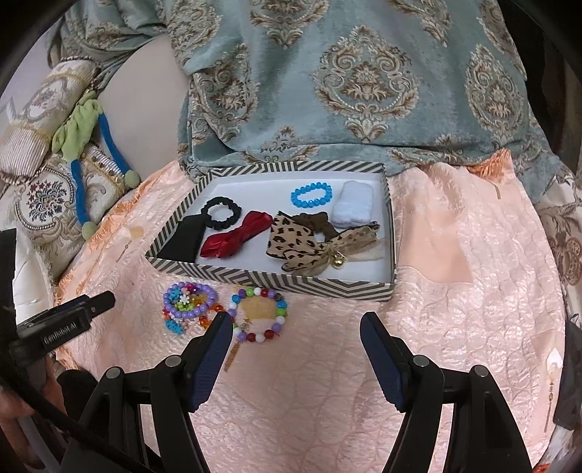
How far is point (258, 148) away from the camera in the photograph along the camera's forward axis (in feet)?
1.480

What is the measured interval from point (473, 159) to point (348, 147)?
0.264 metres

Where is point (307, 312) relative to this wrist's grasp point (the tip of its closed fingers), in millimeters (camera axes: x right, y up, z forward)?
(14, -19, 95)

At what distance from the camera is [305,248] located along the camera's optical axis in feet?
0.767

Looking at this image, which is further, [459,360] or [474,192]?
[474,192]

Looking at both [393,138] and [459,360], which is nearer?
[459,360]

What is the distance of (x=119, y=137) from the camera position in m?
0.564

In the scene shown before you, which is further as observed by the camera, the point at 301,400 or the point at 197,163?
the point at 197,163

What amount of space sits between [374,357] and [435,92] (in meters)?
0.460

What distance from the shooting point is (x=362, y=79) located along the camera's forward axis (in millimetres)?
317

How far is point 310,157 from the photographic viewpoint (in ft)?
1.342

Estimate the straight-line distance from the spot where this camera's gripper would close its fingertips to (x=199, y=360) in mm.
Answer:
67

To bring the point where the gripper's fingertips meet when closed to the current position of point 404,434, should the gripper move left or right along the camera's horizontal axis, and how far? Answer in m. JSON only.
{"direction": "right", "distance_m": 0.029}

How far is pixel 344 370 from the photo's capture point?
0.176 meters

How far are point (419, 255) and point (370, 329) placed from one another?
16.9cm

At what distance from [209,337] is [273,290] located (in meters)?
0.158

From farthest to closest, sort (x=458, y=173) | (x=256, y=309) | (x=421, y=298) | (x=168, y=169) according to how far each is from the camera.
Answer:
1. (x=168, y=169)
2. (x=458, y=173)
3. (x=256, y=309)
4. (x=421, y=298)

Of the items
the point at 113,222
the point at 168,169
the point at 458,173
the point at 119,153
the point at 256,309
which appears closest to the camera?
the point at 256,309

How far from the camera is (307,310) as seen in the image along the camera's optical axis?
8.88 inches

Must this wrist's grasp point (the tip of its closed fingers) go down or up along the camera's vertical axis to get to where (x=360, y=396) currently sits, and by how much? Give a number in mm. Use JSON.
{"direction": "down", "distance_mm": 78}

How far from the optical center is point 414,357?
0.072 meters

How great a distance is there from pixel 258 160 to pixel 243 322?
0.364 meters

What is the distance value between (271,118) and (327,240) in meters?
0.333

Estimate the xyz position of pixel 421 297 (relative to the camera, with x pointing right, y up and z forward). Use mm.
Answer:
(130, -40, 200)

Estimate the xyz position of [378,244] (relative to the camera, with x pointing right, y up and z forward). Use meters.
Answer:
(0.102, 0.016, 0.256)

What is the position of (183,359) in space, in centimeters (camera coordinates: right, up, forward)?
(-4.2, -3.9, 7.3)

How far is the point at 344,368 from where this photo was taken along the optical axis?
6.97 inches
